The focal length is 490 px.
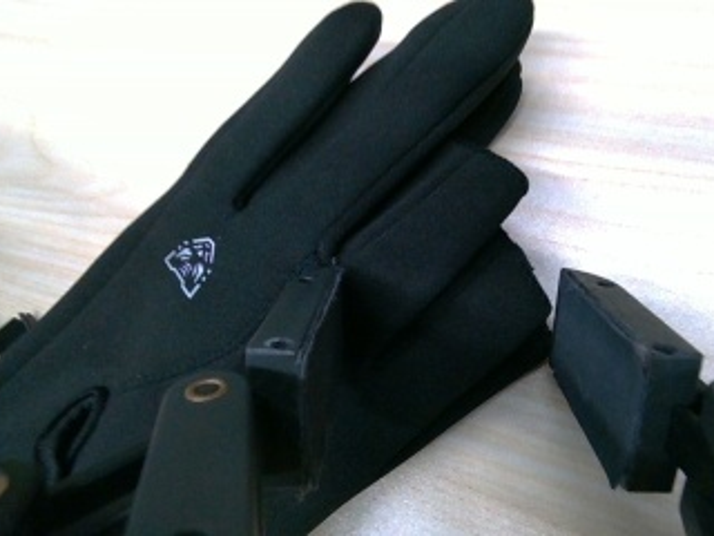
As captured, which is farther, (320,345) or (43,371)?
(43,371)

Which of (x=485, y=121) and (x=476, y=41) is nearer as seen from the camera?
(x=476, y=41)

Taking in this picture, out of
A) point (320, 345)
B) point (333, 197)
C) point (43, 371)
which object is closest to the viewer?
point (320, 345)

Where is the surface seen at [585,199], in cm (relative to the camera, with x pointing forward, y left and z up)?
(11.8, -5.8, 1.7)

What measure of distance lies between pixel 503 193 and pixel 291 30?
11.9 cm

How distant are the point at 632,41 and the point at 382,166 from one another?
0.09 meters

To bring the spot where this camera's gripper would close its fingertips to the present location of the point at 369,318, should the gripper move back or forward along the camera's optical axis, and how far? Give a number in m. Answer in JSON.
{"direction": "back", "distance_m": 0.017}

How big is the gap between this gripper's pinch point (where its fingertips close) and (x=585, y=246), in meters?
0.04

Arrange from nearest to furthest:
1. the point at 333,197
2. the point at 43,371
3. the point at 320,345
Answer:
the point at 320,345 → the point at 333,197 → the point at 43,371

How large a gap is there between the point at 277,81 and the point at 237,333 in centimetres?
5.6

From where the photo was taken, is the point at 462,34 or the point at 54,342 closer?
the point at 462,34

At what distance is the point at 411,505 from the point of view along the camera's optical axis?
0.11 metres

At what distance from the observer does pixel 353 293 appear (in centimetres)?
9.5

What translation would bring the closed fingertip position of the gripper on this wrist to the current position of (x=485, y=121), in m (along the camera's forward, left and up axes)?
(0.011, -0.014, 0.044)

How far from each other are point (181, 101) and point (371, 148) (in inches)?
4.44

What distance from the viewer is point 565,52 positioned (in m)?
0.13

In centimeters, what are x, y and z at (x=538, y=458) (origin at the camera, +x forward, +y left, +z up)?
(10.6, -4.1, -4.3)

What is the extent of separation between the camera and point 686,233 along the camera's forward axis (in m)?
0.11

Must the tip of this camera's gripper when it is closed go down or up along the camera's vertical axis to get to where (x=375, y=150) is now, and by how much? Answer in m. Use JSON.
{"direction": "up", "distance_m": 0.030}

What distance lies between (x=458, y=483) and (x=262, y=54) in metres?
0.15

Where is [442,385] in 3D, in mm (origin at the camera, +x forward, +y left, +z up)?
(97, -18, -24)

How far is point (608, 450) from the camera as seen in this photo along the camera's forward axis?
0.238 feet

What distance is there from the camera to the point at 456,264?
91mm

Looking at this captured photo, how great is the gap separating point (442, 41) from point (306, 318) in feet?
0.21

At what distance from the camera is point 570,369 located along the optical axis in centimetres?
8.5

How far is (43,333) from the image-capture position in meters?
0.13

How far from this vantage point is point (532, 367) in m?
0.11
